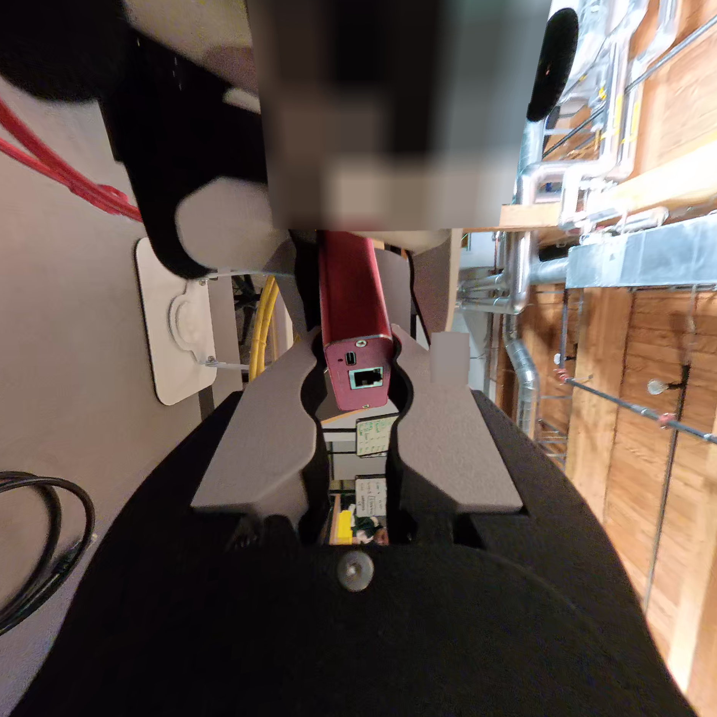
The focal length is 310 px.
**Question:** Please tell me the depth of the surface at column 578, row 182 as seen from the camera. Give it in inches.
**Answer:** Roughly 92.6 inches

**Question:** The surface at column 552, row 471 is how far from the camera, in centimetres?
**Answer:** Roughly 7.0 centimetres

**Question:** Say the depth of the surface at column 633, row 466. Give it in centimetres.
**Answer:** Roughly 288.1 centimetres

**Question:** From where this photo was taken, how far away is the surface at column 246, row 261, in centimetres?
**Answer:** Roughly 11.8 centimetres

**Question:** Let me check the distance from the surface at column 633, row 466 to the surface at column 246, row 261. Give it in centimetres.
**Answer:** Roughly 394.7 centimetres

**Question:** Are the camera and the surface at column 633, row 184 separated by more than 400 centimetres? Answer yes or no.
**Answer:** No

